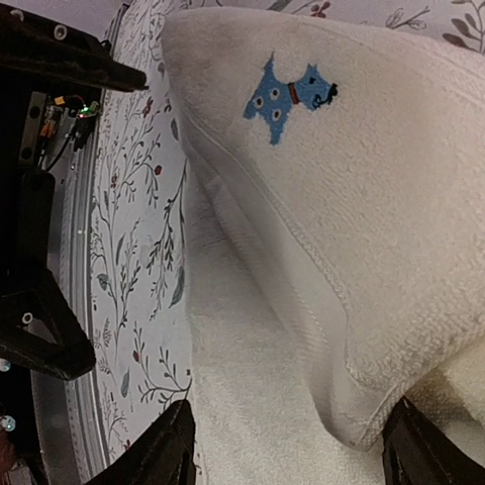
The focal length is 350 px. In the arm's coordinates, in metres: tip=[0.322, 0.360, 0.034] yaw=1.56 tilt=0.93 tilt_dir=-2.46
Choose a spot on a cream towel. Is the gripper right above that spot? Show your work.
Cream towel: at (418, 207)
Spot straight below the gripper: (325, 403)
Gap right in the picture ~ 0.040 m
Gap up in the picture ~ 0.055 m
Picture right, in the arm's axes = (cos(yaw), sin(yaw)) = (cos(1.56), sin(1.56)) = (0.011, 1.000)
Picture up, in the arm's axes = (-sin(yaw), cos(yaw)) = (-1.000, 0.011)
Move = gap right * picture right + gap up * picture up = 0.040 * (0.011, 1.000) + 0.055 * (-1.000, 0.011) = (-0.055, 0.041) m
Goal = tip + move = (0.322, 0.360) + (-0.055, 0.041) = (0.267, 0.401) m
Length of the move = sqrt((-0.055)**2 + 0.041**2) = 0.069 m
Lined up (within 0.02 m)? 0.069 >= 0.02, so no
